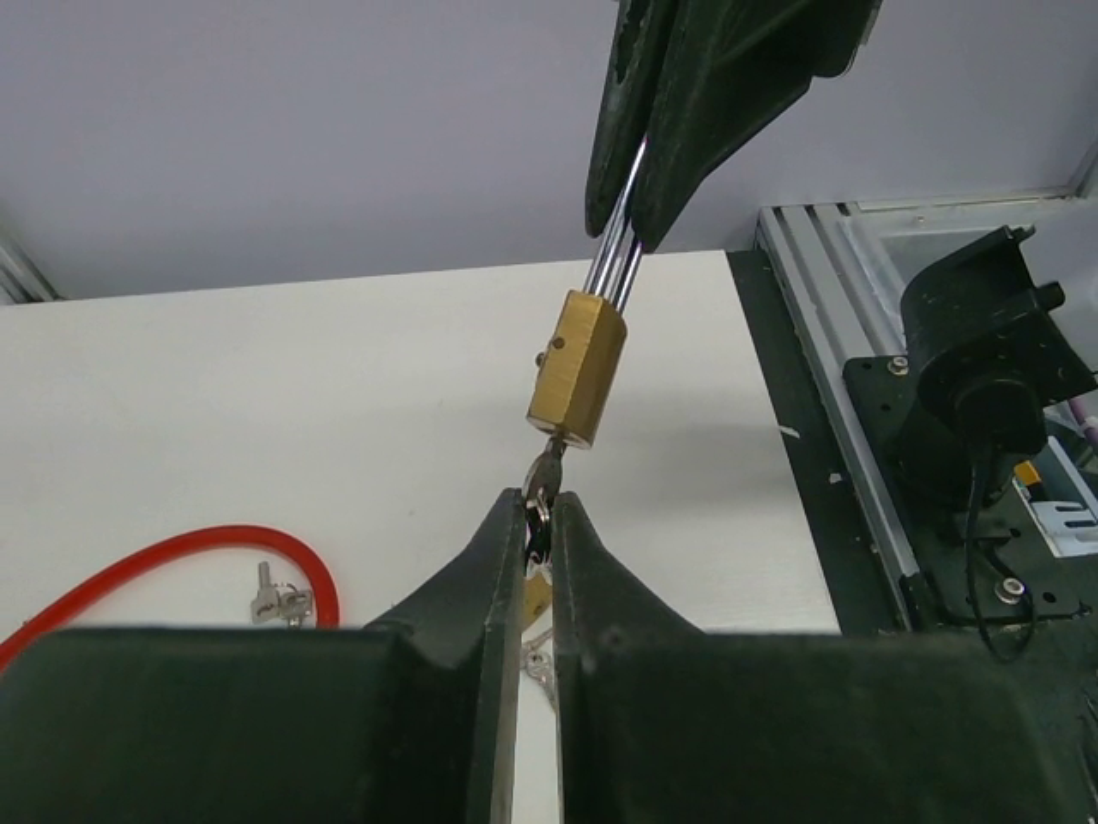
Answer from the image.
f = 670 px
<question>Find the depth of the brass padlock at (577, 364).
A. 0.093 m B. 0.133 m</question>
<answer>B.</answer>
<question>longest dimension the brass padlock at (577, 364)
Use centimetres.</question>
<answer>2.9 cm</answer>
